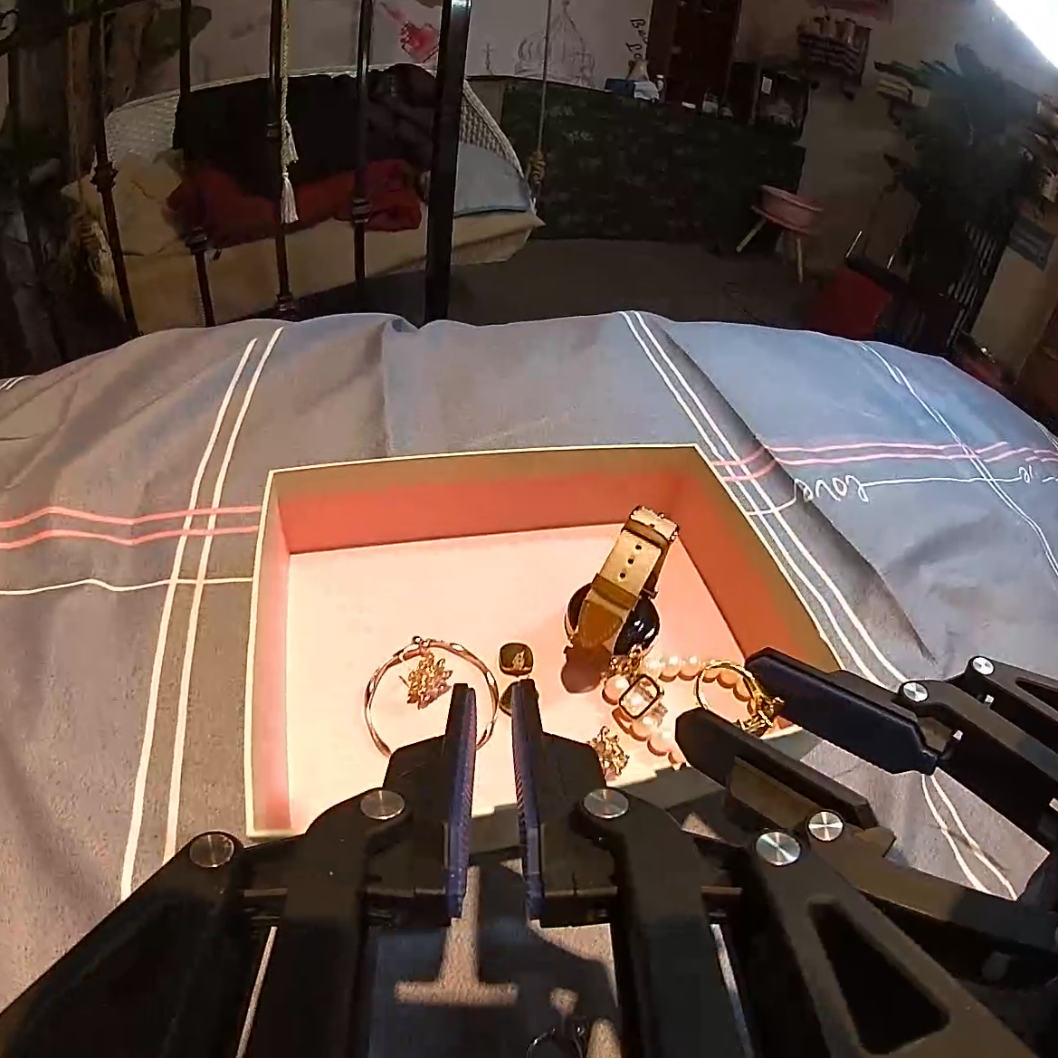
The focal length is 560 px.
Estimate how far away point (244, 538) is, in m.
0.247
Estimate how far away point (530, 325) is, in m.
0.425
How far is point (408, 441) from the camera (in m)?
0.304
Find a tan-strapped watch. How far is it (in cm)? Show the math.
Position in the image: (625, 579)
Edges: (585, 649), (664, 517)
Size in pixels = √((664 - 585)² + (649 - 517)²) = 154 px
Physical size ≈ 5.7 cm
Depth = focal length × physical size / size in pixels = 560 × 5.7 / 154 = 20.7 cm
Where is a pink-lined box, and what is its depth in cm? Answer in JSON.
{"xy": [470, 547], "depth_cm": 25.9}
